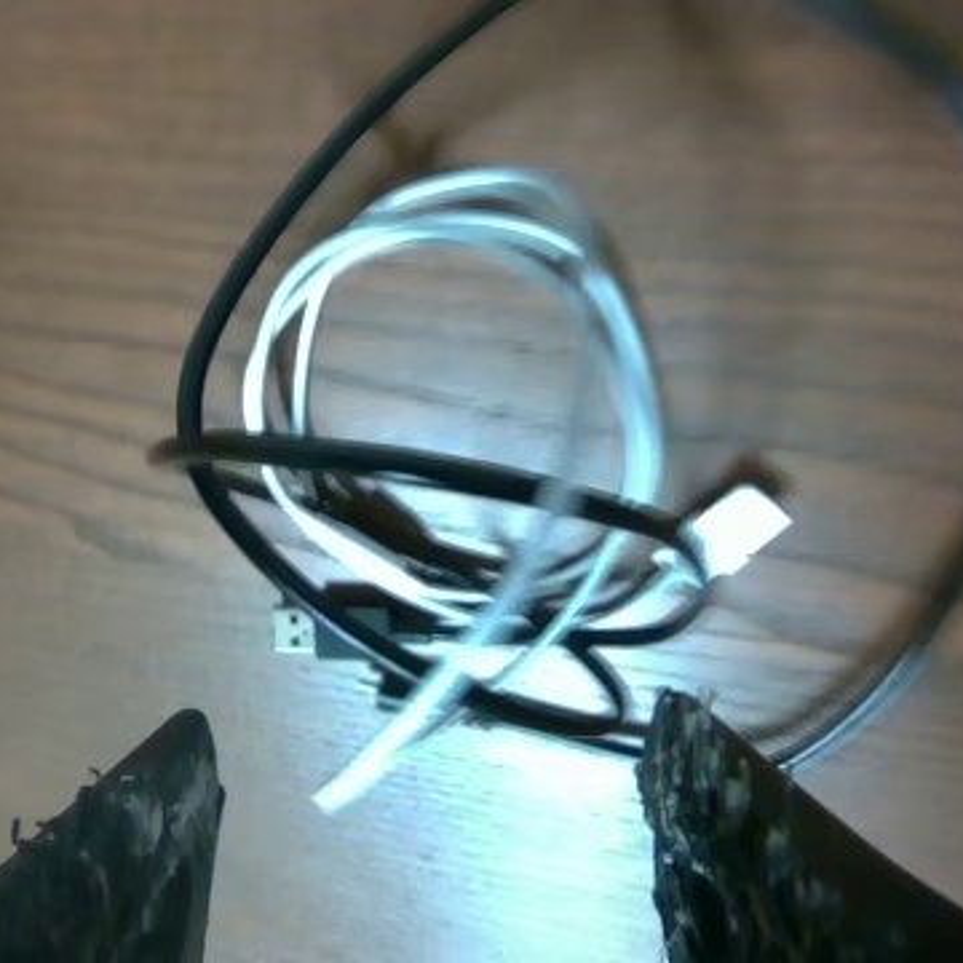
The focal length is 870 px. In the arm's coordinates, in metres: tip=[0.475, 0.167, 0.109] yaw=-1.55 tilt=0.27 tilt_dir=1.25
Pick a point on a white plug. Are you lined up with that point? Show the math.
White plug: pixel (747, 525)
Spot straight below the gripper: (539, 468)
Error right in the image ≈ 0.046 m
Error up in the image ≈ -0.009 m
Image right, in the arm's axes = (cos(yaw), sin(yaw)) = (cos(-1.55), sin(-1.55)) = (0.021, -1.000)
Image up, in the arm's axes = (-sin(yaw), cos(yaw)) = (1.000, 0.021)
Move = error right · image right + error up · image up = 0.046 · (0.021, -1.000) + (-0.009) · (1.000, 0.021) = (-0.008, -0.046) m
Goal = tip + move = (0.475, 0.167) + (-0.008, -0.046) = (0.467, 0.121) m
Length of the move = √((-0.008)² + (-0.046)²) = 0.047 m
Lined up (within 0.02 m)? 0.047 ≥ 0.02, so no
